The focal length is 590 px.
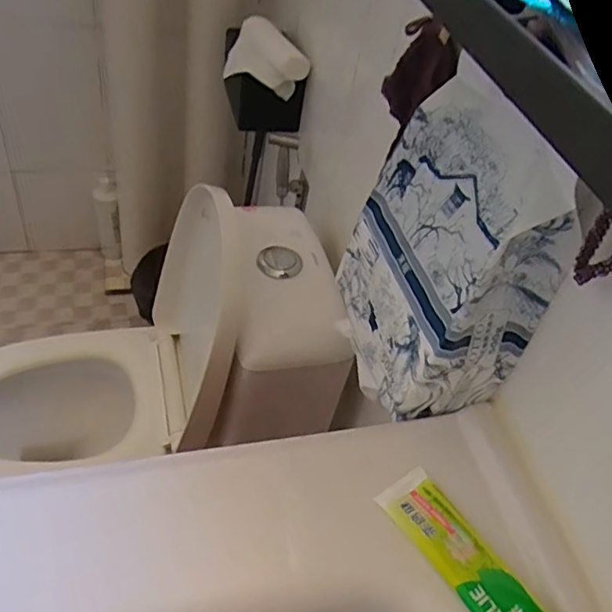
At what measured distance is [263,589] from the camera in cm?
48.6

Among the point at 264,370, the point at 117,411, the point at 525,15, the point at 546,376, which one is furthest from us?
the point at 117,411

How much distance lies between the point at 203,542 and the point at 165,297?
0.66 m

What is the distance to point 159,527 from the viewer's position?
487 mm

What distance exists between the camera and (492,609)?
17.78 inches

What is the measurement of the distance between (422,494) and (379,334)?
159 mm

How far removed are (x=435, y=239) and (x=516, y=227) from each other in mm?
91

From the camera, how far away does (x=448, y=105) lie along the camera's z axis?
1.734 ft

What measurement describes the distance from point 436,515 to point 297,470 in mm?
126

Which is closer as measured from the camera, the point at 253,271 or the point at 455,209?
the point at 455,209

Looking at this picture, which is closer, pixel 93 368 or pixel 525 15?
pixel 525 15

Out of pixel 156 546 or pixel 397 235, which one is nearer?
pixel 156 546

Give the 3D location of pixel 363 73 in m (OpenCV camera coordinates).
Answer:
(0.093, -0.375, 0.947)

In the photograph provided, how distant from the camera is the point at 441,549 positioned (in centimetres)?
48.5

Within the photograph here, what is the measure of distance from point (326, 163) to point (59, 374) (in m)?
0.62

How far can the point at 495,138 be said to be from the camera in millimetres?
492

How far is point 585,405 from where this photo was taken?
1.716 feet

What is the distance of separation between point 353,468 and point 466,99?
34.7cm

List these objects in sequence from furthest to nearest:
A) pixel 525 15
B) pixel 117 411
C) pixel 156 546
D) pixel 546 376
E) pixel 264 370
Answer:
1. pixel 117 411
2. pixel 264 370
3. pixel 546 376
4. pixel 156 546
5. pixel 525 15

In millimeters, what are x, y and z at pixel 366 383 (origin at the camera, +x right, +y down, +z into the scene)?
(67, 86, 647)

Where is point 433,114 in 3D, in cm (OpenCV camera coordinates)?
(11.7, -17.5, 53.7)

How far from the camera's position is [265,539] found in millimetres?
503

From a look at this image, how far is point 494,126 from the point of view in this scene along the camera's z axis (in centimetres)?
49.4
